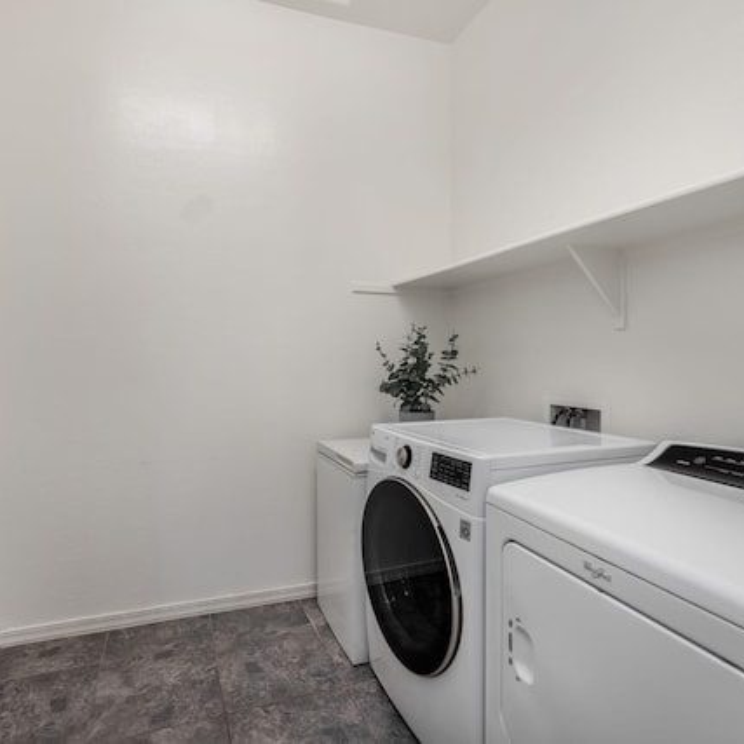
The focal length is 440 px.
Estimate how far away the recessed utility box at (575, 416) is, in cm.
166.7
